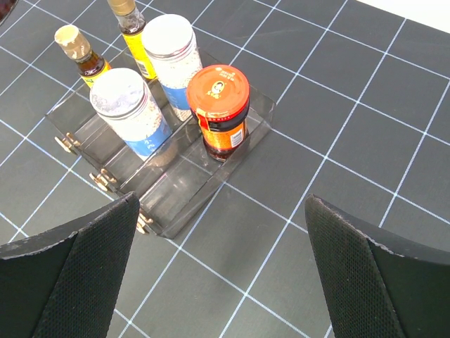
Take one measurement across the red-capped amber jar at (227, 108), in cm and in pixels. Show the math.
Real size ≈ 5.7 cm
Edges: (198, 120), (249, 100)
Size in pixels = √((249 - 198)² + (120 - 100)²) = 55 px
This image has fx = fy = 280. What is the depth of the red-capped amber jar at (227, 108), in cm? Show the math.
Depth = focal length × real size / size in pixels = 280 × 5.7 / 55 = 29.0 cm
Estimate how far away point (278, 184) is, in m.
0.39
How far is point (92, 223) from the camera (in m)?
0.10
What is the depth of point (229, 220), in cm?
37.6
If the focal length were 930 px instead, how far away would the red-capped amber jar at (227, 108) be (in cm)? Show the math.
Depth = focal length × real size / size in pixels = 930 × 5.7 / 55 = 96.4 cm
